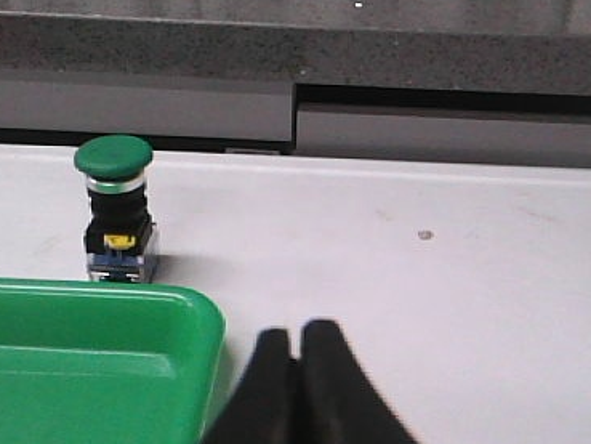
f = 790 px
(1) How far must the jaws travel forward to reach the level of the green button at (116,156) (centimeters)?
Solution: 26.5 centimeters or so.
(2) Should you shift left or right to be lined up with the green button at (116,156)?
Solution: Hmm, left.
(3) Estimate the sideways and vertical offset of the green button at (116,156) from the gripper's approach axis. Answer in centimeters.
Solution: Shift 9.1 centimeters left and 5.9 centimeters down.
